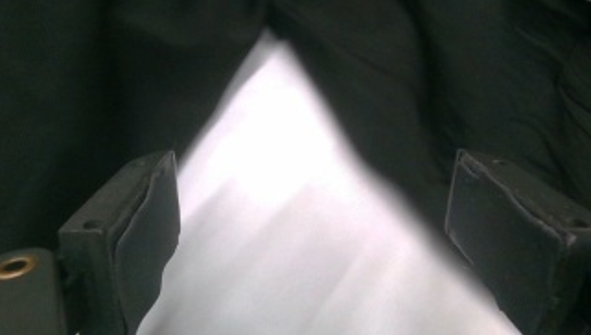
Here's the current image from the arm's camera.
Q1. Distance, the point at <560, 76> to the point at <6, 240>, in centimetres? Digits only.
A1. 26.9

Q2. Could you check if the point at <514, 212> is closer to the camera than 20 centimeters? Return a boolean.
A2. True

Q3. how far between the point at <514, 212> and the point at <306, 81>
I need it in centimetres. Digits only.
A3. 12.2

